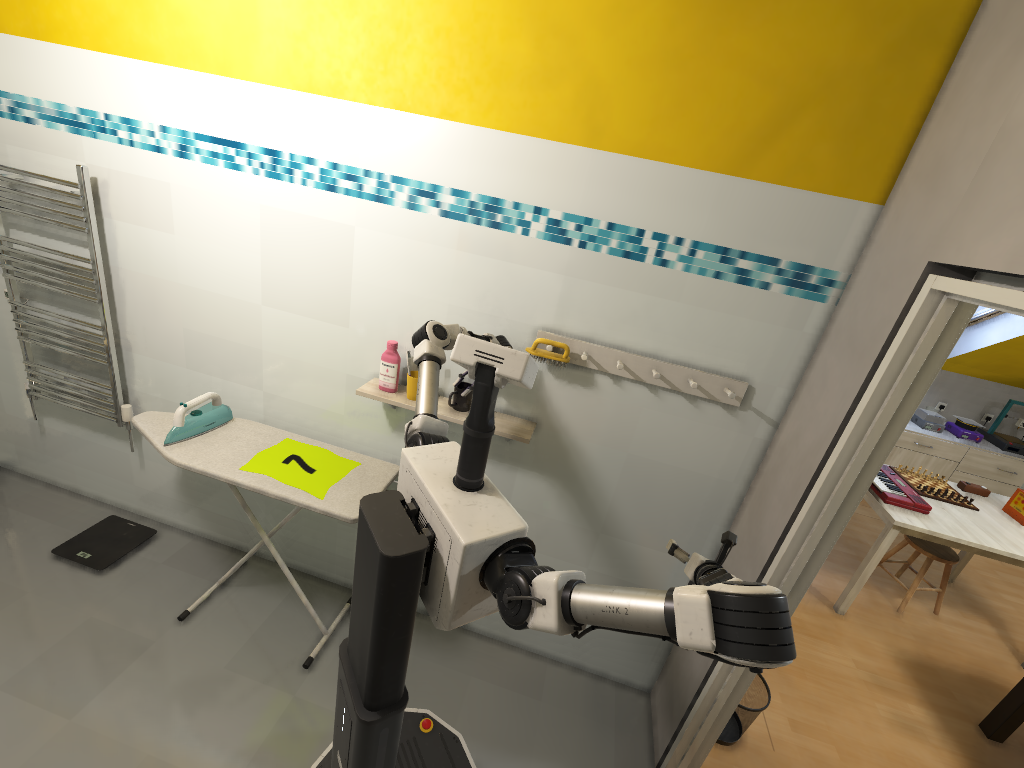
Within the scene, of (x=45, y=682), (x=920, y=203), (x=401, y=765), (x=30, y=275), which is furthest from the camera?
(x=30, y=275)

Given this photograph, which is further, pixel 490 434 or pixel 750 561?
pixel 750 561

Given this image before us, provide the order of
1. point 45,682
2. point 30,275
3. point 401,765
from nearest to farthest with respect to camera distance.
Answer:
1. point 401,765
2. point 45,682
3. point 30,275

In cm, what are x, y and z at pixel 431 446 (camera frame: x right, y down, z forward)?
(-19.2, 14.9, 108.5)

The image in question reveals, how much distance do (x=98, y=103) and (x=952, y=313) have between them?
285.0cm

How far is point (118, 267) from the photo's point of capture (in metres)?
1.988

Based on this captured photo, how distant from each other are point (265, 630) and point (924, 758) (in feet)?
10.249

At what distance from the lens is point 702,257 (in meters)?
1.470

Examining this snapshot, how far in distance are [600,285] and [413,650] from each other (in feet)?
6.061

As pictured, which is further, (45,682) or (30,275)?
(30,275)

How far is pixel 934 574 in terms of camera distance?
348.8cm

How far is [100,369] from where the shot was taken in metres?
2.220

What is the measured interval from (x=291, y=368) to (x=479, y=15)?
1.480 metres

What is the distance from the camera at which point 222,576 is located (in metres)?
2.284

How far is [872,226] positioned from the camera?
1343 millimetres

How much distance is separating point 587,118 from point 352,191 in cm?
85.5

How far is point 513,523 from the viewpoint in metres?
0.890

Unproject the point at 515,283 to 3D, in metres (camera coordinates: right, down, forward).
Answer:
(0.013, -0.361, 1.632)

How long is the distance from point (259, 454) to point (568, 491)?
1.258 meters

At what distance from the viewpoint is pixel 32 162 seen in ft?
6.236

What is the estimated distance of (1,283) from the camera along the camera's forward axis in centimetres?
216.9

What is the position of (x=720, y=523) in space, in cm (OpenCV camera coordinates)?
(81.6, 54.6, 177.8)
